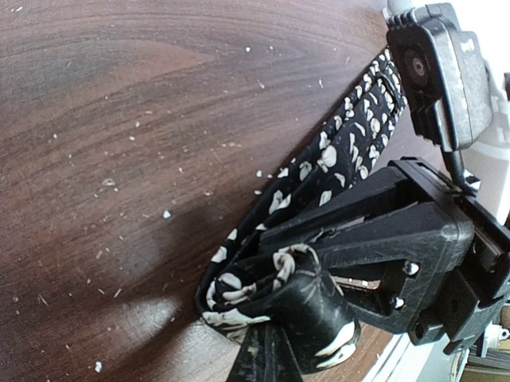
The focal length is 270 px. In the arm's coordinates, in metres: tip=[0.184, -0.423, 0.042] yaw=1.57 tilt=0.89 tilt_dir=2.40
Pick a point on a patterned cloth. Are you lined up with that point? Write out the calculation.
Patterned cloth: pixel (247, 288)
Spot straight below the gripper: (222, 317)
Gap right in the image ≈ -0.006 m (measured parallel to the ground, though from here the point appears right of the landing spot)
Gap up in the image ≈ 0.018 m
Image right, in the arm's axes = (cos(yaw), sin(yaw)) = (cos(1.57), sin(1.57)) = (0.001, 1.000)
Image up, in the arm's axes = (-sin(yaw), cos(yaw)) = (-1.000, 0.001)
Move = gap right × image right + gap up × image up = -0.006 × (0.001, 1.000) + 0.018 × (-1.000, 0.001) = (-0.018, -0.006) m
Target = tip + move = (0.184, -0.423) + (-0.018, -0.006) = (0.166, -0.429) m
Distance to move = √((-0.018)² + (-0.006)²) = 0.019 m
Lined up (within 0.02 m)? 0.019 < 0.02, so yes
